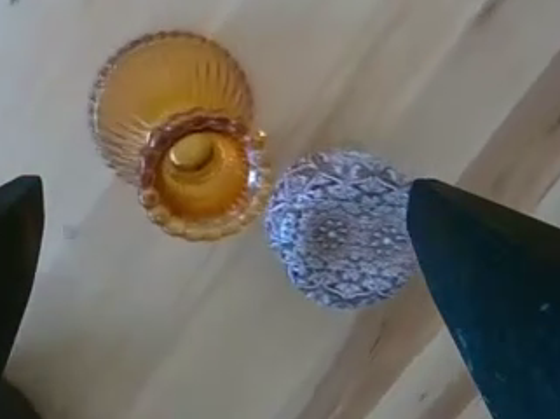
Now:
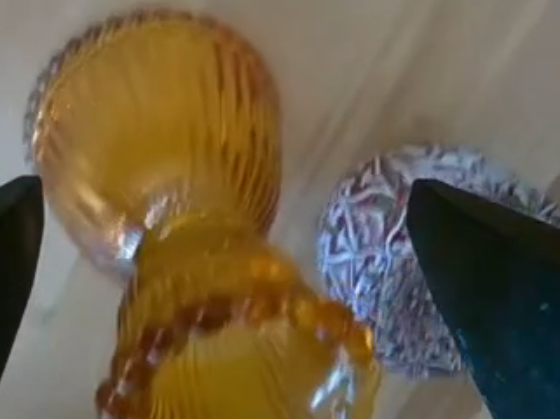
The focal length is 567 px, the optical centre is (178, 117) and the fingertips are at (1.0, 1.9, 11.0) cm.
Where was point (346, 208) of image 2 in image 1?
[286, 177]
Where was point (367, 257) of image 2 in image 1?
[293, 199]
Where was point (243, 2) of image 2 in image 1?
[240, 36]
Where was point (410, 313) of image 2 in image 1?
[318, 244]
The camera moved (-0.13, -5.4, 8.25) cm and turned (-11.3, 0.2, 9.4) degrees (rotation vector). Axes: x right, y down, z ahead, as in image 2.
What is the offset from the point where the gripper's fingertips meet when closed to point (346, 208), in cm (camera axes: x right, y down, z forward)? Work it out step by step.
Same point in image 1: (286, 177)
Lens distortion: small
With the camera's turn undone = (286, 177) rotated by (11.3, -0.2, -9.4) degrees = (283, 47)
Shift in y = 47 - 208 = -161 px
Pixels from centre = 47 - 117 = -70 px
Depth = (focal length * move down - pixels from centre * move ahead) / shift = (567 * (-5.4) - (-70) * 8.25) / (-161) = (-3061.8 - (-577.5)) / (-161) = -2484.3 / (-161) = 15.4 cm
Right of the camera = (x - centre x) * depth / focal length = (346 - 178) * 15.4 / 567 = 4.6 cm
Down from the camera = (y - centre y) * depth / focal length = (208 - 117) * 15.4 / 567 = 2.5 cm
Offset = (right, down, depth) - fingertips = (4.6, 2.5, 15.4) - (1.0, 1.9, 11.0) = (3.6, 0.6, 4.4) cm
If I closed now, would that point be between the fingertips? no
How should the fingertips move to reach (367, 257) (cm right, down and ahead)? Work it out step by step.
Same point in image 1: (293, 199)
Lens distortion: small
With the camera's turn undone = (293, 199) rotated by (11.3, -0.2, -9.4) degrees = (293, 67)
Shift in y = 67 - 257 = -190 px
Pixels from centre = 67 - 117 = -50 px
Depth = (focal length * move down - pixels from centre * move ahead) / shift = (567 * (-5.4) - (-50) * 8.25) / (-190) = (-3061.8 - (-412.5)) / (-190) = -2649.3 / (-190) = 13.9 cm
Right of the camera = (x - centre x) * depth / focal length = (367 - 178) * 13.9 / 567 = 4.6 cm
Down from the camera = (y - centre y) * depth / focal length = (257 - 117) * 13.9 / 567 = 3.4 cm
Offset = (right, down, depth) - fingertips = (4.6, 3.4, 13.9) - (1.0, 1.9, 11.0) = (3.6, 1.5, 2.9) cm
If I closed now, would that point be between the fingertips? no
